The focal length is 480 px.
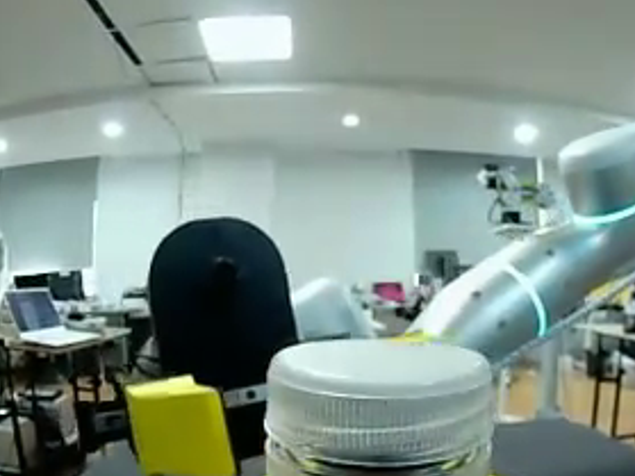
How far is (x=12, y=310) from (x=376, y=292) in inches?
121.16

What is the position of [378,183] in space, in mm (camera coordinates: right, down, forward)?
(555, -503, 4376)

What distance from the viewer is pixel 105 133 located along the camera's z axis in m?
3.806

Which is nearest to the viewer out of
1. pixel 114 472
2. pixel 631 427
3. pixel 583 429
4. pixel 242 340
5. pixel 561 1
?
pixel 242 340

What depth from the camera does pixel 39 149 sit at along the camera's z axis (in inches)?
156.24

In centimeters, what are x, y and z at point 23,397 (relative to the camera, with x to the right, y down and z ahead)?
(-158.7, 79.1, 212.5)

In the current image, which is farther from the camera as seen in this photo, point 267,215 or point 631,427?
point 267,215

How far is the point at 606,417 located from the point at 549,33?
8.773 feet

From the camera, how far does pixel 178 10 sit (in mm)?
2330

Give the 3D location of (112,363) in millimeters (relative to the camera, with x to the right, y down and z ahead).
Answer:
(-1492, 862, 3178)

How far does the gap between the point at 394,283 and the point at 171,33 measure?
280.6cm

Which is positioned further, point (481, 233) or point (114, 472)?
point (481, 233)

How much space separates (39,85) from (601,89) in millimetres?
4135

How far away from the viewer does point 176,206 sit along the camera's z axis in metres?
4.327

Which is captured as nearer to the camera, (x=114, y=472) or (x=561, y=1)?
(x=114, y=472)

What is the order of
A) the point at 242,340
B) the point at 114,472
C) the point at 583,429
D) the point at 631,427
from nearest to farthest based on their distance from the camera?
the point at 242,340
the point at 114,472
the point at 583,429
the point at 631,427

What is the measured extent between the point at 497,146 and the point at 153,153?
3240 mm

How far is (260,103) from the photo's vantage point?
136.31 inches

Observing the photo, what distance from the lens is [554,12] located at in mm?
2226

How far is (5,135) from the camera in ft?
11.491

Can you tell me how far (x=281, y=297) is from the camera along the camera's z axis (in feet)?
0.821

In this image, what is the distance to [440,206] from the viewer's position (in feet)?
14.323

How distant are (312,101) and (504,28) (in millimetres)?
1480
